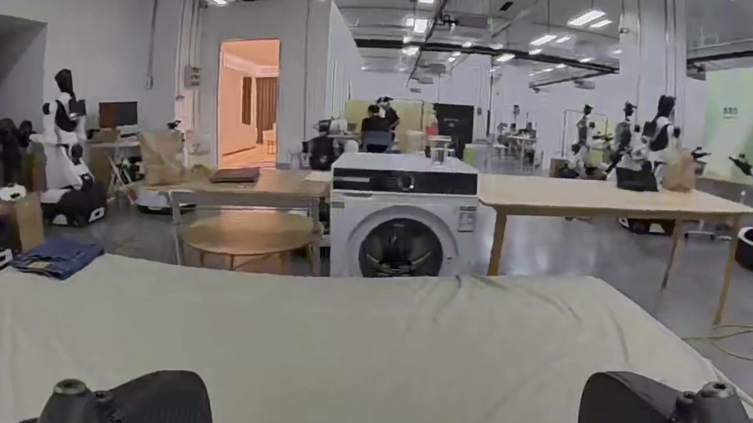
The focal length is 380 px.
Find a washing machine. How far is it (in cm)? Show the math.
Location: (404, 213)
Opposite edges: (330, 213), (475, 218)
Apparent size = √((475 − 330)² + (218 − 213)²) = 145 px
Physical size ≈ 57.1 cm
Distance = focal length × physical size ÷ apparent size = 380 × 57.1 ÷ 145 = 149.6 cm
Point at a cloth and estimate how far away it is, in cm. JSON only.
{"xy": [62, 256], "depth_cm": 89.1}
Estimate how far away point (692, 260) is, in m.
2.69
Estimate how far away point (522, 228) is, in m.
3.94
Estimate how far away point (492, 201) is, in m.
1.45
